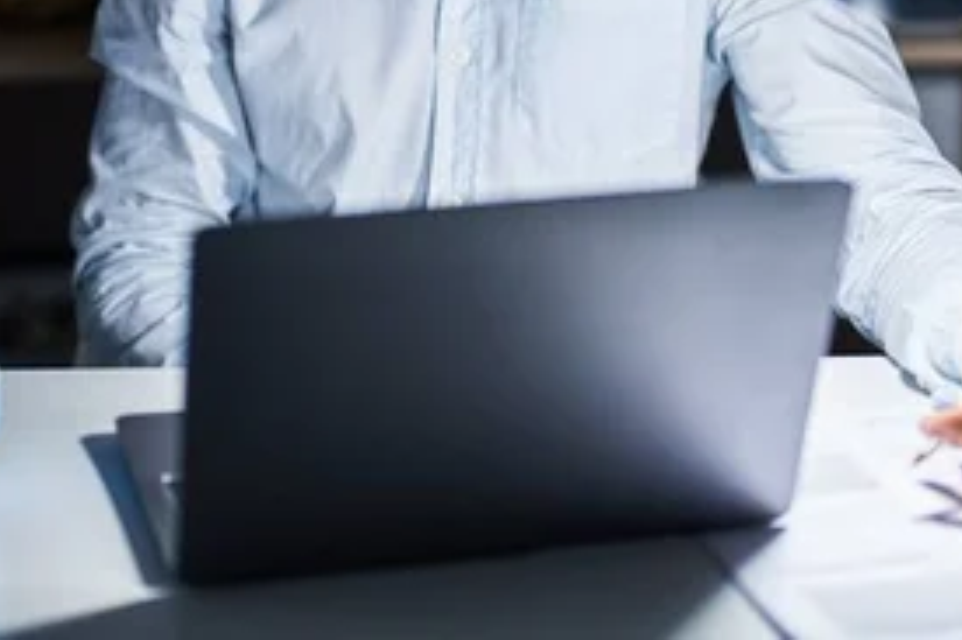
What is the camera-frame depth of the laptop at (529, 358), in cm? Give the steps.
Opposite edges: (119, 423), (821, 363)
True span across the line of sight ≈ 36.9 cm
Span in the image = √((821 - 119)² + (423 - 363)²) = 705 px
Focal length ≈ 2860 px
Distance from the camera = focal length × true span / span in the image = 2860 × 36.9 / 705 = 149.7 cm
